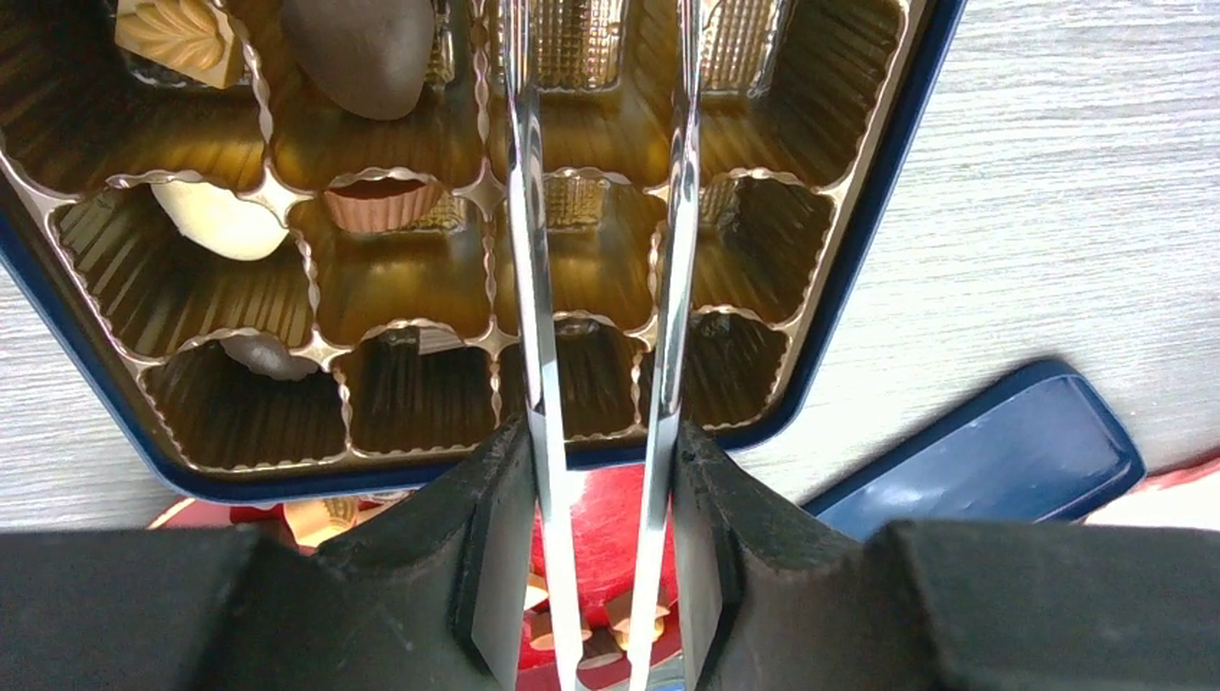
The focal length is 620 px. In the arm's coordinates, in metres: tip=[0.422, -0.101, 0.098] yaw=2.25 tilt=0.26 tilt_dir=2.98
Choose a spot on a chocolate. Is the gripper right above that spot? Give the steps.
Chocolate: pixel (357, 39)
Where the gripper would land: (574, 324)
Error right in the picture ~ -0.042 m
Error up in the picture ~ 0.077 m
Picture right, in the arm's axes = (cos(yaw), sin(yaw)) = (cos(2.25), sin(2.25)) = (-0.628, 0.778)
Picture up, in the arm's axes = (-sin(yaw), cos(yaw)) = (-0.778, -0.628)
Move = error right * picture right + error up * picture up = -0.042 * (-0.628, 0.778) + 0.077 * (-0.778, -0.628) = (-0.034, -0.081) m
Goal = tip + move = (0.422, -0.101) + (-0.034, -0.081) = (0.388, -0.182) m
Length of the move = sqrt((-0.034)**2 + (-0.081)**2) = 0.088 m
Lined up (within 0.02 m)? 0.088 >= 0.02, so no
